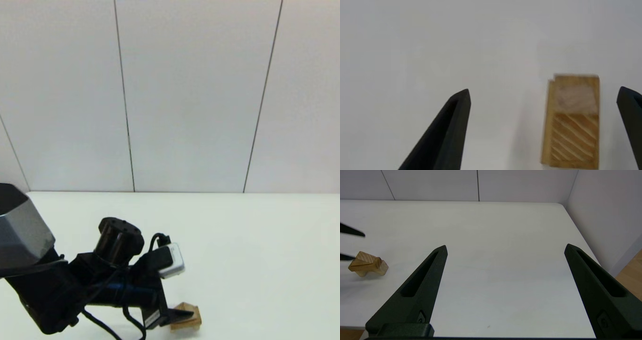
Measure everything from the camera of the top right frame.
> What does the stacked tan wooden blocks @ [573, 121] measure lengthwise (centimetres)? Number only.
6.0
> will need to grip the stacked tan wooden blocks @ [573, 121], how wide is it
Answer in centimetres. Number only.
3.5
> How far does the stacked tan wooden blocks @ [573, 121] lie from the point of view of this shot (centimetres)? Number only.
16.1
